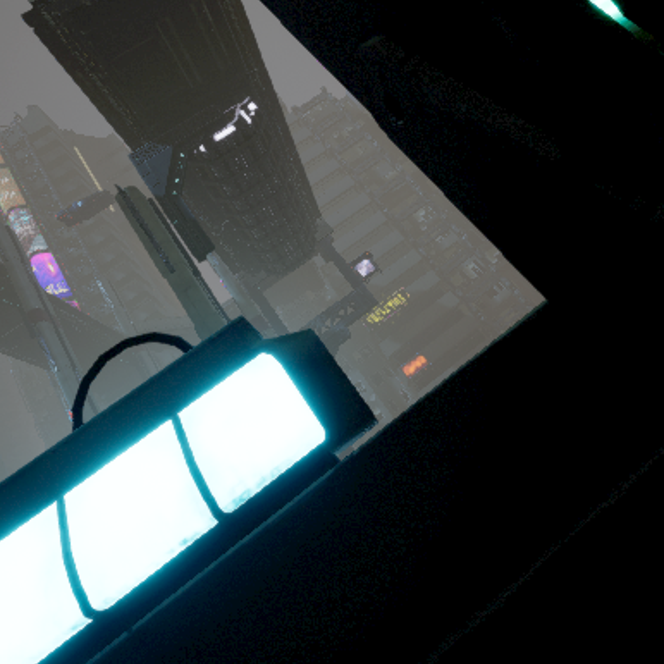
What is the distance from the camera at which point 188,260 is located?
17807 mm

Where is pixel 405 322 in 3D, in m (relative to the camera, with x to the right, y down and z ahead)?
(7.32, -1.21, 54.90)

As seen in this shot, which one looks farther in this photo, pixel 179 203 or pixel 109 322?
pixel 109 322

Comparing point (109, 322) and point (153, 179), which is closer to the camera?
point (153, 179)

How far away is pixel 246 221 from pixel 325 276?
3595 cm

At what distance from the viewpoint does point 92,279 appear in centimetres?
6570

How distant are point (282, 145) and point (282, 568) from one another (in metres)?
24.0

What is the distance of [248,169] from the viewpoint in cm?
2145

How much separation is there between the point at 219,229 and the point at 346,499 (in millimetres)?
25721

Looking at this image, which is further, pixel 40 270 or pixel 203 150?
pixel 40 270

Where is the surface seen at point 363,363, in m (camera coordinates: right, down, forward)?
(3.32, 2.90, 57.17)

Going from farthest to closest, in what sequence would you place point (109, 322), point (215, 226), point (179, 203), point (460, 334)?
point (109, 322), point (460, 334), point (215, 226), point (179, 203)

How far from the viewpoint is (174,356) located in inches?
2301

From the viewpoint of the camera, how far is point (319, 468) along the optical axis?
123 centimetres

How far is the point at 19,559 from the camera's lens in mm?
1253

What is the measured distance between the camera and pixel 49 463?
4.38ft

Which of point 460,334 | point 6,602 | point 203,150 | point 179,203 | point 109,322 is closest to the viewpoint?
point 6,602

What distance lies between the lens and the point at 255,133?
2030 cm

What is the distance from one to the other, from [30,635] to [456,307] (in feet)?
180

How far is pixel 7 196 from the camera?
71081 mm

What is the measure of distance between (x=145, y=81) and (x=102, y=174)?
63.0 meters

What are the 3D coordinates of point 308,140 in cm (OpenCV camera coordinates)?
(-283, -2302, 6335)

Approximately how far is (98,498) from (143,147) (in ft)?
65.6
